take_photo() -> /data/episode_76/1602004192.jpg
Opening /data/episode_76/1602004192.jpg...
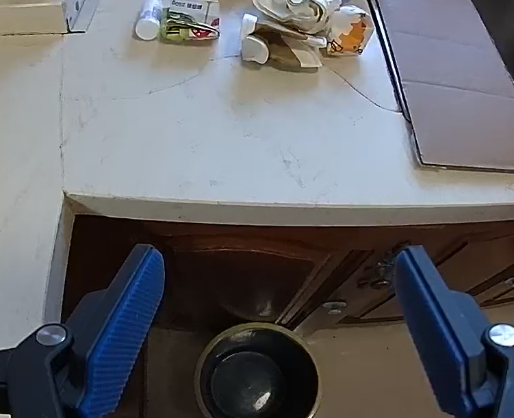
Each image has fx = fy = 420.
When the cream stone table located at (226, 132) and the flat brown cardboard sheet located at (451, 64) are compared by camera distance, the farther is the flat brown cardboard sheet.
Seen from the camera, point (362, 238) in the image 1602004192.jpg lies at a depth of 40 centimetres.
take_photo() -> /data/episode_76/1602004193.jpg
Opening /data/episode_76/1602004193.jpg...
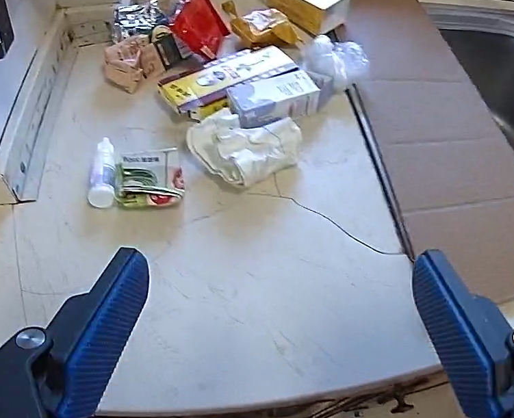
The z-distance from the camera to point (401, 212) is 36 centimetres.
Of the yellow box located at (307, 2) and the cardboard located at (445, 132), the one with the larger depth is the yellow box.
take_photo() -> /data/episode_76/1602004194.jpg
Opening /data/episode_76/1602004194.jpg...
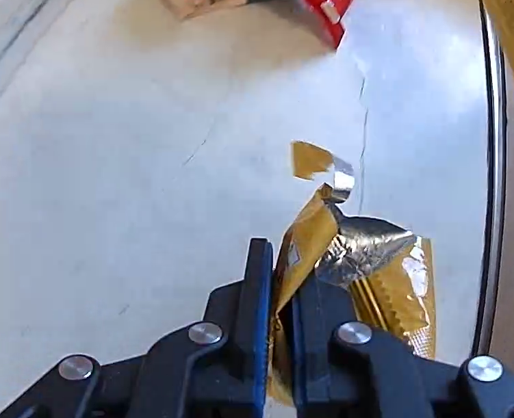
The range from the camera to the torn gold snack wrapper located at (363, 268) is 11 centimetres.
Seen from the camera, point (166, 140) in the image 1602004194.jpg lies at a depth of 20 centimetres.
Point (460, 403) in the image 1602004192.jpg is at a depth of 7 centimetres.
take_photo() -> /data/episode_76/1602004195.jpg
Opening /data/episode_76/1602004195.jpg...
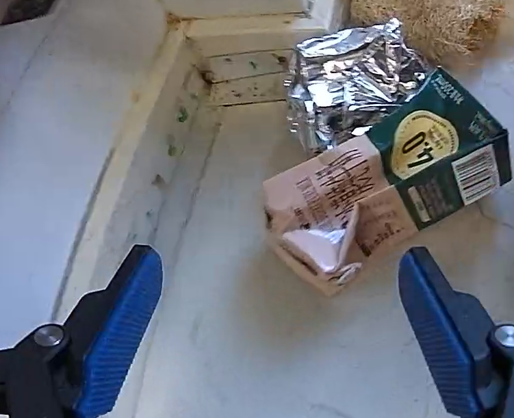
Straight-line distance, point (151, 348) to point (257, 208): 9 centimetres.
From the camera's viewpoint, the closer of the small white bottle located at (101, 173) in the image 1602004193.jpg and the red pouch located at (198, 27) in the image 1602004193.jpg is the small white bottle.
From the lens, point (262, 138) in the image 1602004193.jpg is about 37 centimetres away.
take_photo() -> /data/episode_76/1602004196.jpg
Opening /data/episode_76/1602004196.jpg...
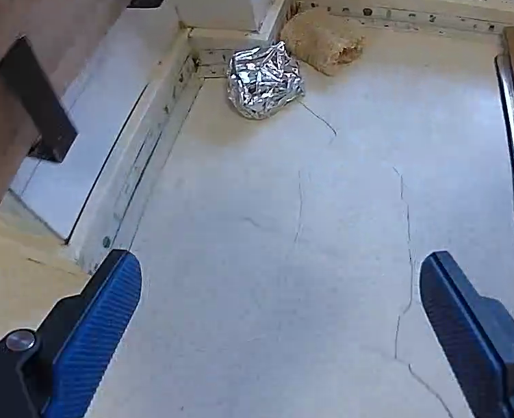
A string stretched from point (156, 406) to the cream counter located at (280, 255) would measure 16 centimetres.
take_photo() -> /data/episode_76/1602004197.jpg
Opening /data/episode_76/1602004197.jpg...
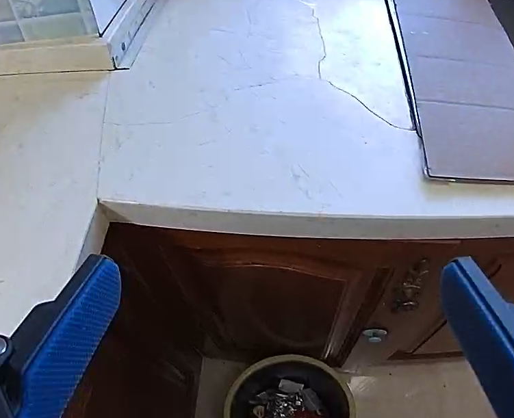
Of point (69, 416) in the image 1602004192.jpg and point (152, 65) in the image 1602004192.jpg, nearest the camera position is point (69, 416) in the image 1602004192.jpg.
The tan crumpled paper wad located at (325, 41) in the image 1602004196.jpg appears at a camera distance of 42 centimetres.
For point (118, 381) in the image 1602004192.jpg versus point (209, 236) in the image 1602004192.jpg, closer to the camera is point (118, 381) in the image 1602004192.jpg.
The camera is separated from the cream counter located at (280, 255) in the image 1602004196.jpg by 33 centimetres.
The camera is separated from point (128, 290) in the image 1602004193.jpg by 11 centimetres.
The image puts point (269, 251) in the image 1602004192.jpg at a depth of 42 centimetres.
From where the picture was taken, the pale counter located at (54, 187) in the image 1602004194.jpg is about 18 centimetres away.
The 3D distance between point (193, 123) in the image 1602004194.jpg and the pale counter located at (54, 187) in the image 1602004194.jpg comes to 7 centimetres.
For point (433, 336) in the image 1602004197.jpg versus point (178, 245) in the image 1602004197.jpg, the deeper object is point (433, 336) in the image 1602004197.jpg.
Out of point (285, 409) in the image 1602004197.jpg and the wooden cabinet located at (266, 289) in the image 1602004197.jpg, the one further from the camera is point (285, 409) in the image 1602004197.jpg.
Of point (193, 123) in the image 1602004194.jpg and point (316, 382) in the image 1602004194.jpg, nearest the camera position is point (316, 382) in the image 1602004194.jpg.
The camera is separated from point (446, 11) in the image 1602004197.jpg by 52 centimetres.
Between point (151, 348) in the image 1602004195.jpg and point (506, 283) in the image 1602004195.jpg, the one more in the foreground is point (506, 283) in the image 1602004195.jpg.
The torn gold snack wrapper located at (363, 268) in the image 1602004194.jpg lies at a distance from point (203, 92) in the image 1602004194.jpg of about 14 centimetres.
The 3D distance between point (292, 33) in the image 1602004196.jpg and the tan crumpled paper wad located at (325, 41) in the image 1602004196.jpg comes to 4 centimetres.
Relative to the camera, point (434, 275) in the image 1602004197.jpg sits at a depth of 46 centimetres.
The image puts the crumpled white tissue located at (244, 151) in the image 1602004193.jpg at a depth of 36 centimetres.
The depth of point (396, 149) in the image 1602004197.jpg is 39 centimetres.
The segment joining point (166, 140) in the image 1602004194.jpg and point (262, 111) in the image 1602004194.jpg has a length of 5 centimetres.
